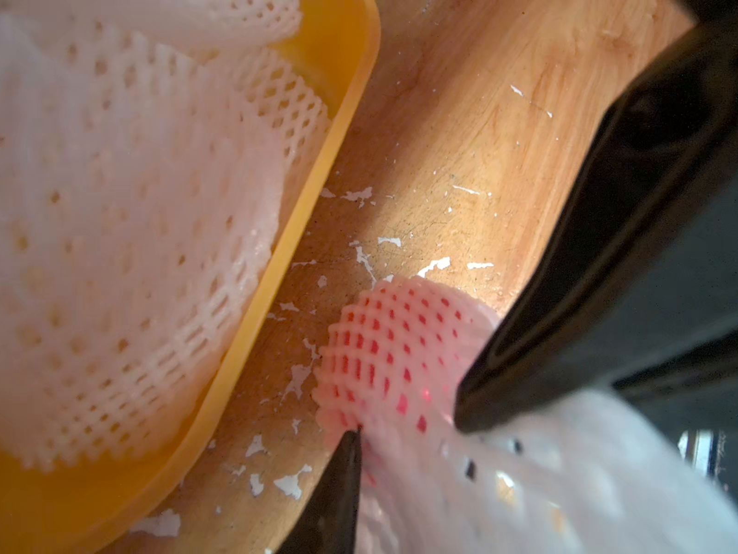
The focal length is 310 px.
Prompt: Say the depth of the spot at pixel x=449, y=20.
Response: Around 25.4 centimeters.

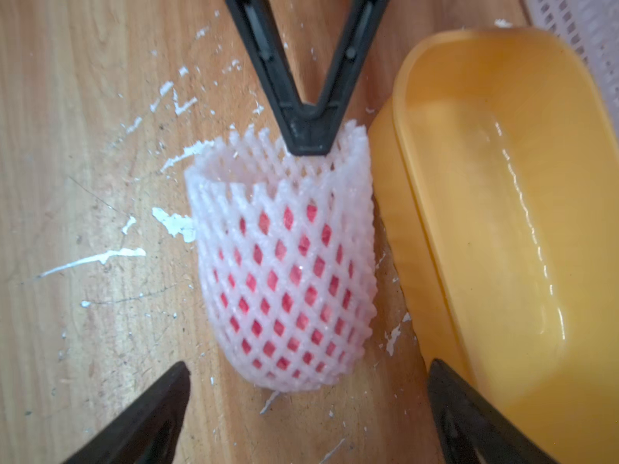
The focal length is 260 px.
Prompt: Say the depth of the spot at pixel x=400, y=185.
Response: Around 14.6 centimeters.

